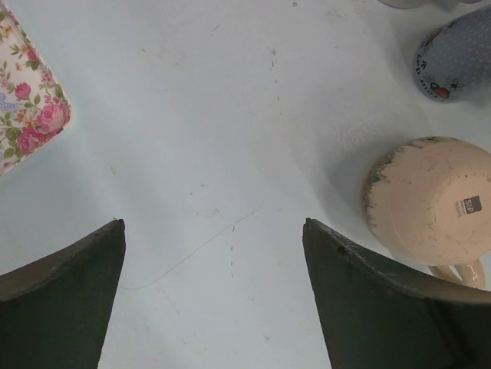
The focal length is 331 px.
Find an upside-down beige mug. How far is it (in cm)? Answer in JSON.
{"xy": [440, 200], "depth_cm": 22.4}
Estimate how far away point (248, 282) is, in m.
0.322
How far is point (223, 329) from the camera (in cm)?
32.7
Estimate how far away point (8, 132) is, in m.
0.311
